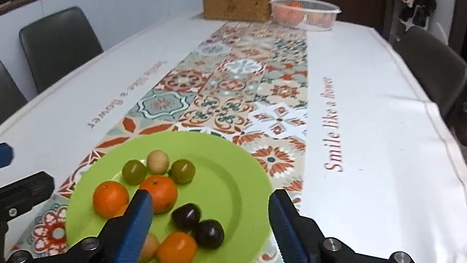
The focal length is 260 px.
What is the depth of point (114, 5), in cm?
131.7
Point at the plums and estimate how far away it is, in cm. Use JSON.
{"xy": [209, 233], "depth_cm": 20.7}
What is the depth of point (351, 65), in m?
0.539
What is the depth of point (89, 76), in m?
0.571
